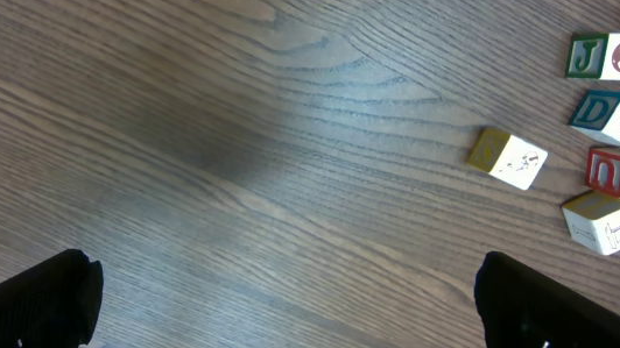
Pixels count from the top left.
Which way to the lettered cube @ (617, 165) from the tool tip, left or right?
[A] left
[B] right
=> [B] right
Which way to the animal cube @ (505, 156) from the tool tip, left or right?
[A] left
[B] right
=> [B] right
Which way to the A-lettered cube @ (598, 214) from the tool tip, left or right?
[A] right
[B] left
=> [A] right
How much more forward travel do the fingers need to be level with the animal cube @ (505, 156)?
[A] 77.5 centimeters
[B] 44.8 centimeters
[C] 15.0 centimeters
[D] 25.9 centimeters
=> [C] 15.0 centimeters
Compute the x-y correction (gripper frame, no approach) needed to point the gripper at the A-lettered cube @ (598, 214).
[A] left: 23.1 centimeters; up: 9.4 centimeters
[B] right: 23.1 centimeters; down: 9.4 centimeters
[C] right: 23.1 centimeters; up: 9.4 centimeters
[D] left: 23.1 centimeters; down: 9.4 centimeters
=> [B] right: 23.1 centimeters; down: 9.4 centimeters
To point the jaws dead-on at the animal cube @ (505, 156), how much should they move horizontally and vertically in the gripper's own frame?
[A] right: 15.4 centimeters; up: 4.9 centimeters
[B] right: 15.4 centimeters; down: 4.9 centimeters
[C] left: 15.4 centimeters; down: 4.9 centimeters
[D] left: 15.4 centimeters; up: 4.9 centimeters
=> [B] right: 15.4 centimeters; down: 4.9 centimeters
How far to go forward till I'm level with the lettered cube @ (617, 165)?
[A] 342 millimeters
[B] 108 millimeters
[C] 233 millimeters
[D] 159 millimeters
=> [D] 159 millimeters
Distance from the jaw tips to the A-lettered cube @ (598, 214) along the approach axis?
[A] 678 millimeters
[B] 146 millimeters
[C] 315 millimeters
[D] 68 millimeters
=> [B] 146 millimeters
